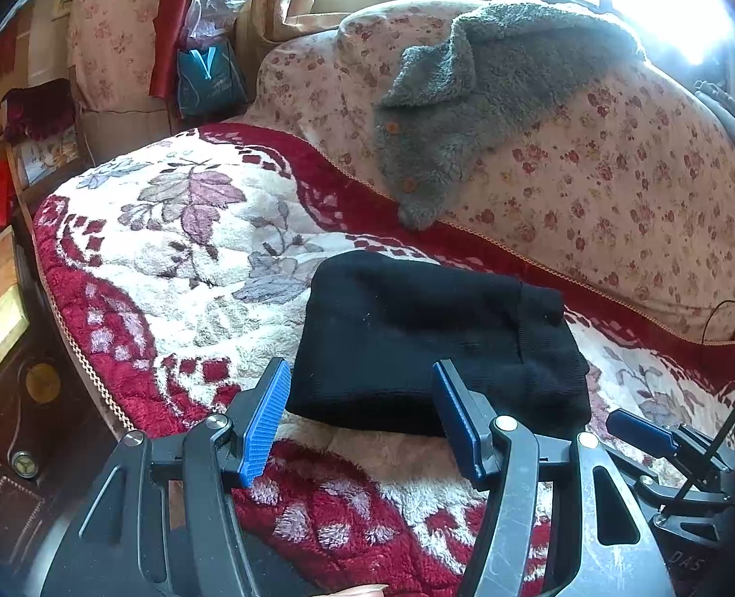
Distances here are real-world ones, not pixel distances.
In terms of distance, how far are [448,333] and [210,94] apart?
3.141ft

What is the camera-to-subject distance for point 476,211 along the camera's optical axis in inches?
18.85

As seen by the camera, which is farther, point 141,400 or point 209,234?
point 209,234

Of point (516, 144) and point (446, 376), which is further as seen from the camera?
point (516, 144)

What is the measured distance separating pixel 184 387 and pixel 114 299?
134mm

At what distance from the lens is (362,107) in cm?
52.1

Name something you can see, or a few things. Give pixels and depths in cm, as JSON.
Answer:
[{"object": "black knit pants", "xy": [431, 342], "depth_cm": 22.0}, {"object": "grey fleece garment", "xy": [475, 100], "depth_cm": 41.6}]

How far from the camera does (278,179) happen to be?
1.419ft

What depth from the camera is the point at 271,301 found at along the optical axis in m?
0.313

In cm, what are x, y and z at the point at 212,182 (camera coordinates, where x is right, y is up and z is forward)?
(-22.3, 16.7, 36.4)

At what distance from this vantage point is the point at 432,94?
0.425 meters

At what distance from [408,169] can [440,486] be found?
0.474m

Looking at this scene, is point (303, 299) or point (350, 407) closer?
point (350, 407)

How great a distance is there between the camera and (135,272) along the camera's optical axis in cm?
25.8

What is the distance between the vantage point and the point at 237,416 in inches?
3.11

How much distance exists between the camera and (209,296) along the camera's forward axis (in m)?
0.319

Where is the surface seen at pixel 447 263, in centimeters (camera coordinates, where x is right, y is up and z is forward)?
(11.4, 5.0, 41.5)

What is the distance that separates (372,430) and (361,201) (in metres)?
0.408
